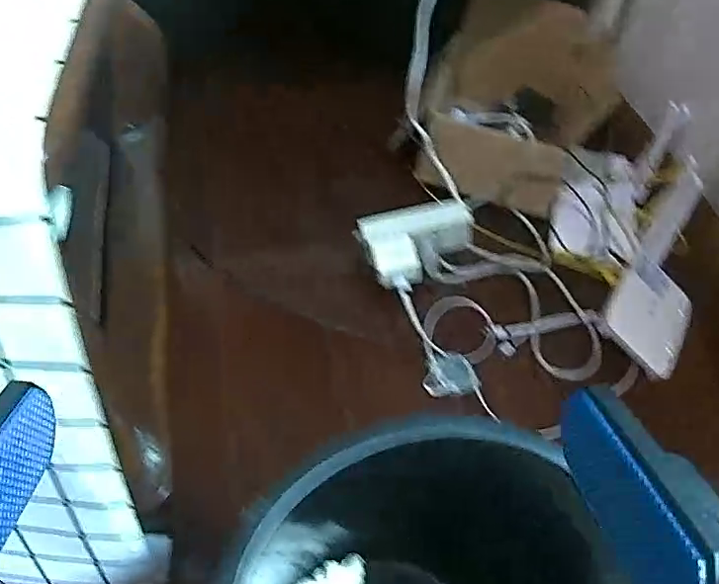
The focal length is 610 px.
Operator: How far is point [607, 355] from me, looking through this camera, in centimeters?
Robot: 68.6 centimeters
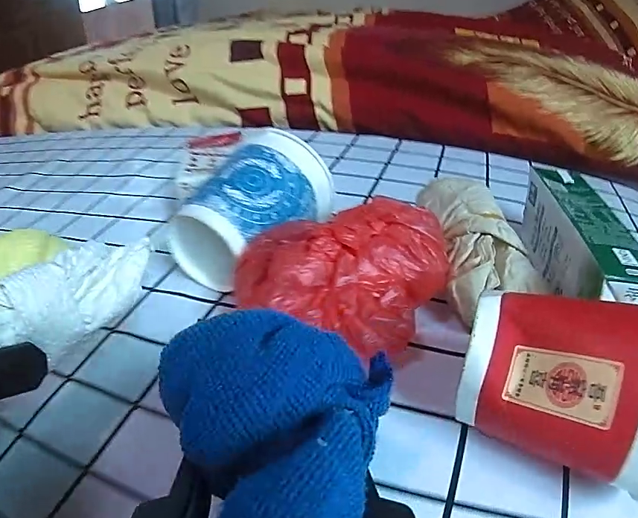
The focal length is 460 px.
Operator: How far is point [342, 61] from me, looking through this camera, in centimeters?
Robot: 50.7 centimeters
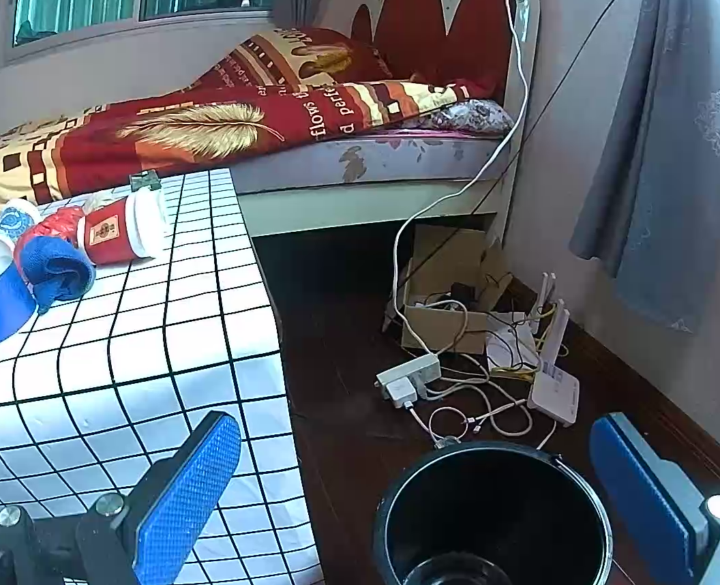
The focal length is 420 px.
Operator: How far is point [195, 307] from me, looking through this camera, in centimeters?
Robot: 30.9 centimeters
